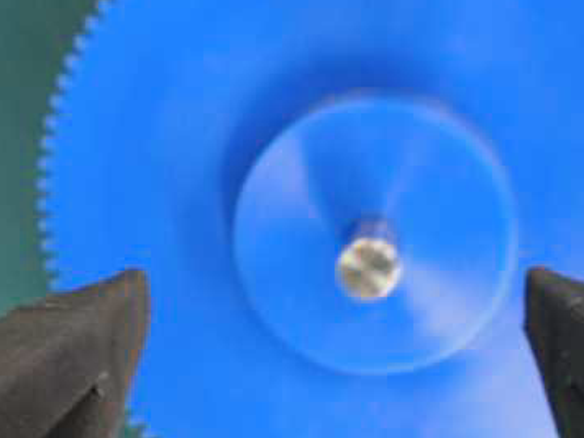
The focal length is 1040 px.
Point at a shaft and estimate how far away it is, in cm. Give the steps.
Position in the image: (368, 263)
Opposite edges: (369, 222), (369, 301)
Apparent span = 301 - 222 = 79 px
Actual span ≈ 1.6 cm
Distance = focal length · actual span / apparent span = 1040 · 1.6 / 79 = 21.1 cm
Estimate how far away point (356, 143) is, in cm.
20.9
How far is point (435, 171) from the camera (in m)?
0.21
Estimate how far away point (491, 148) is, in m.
0.21
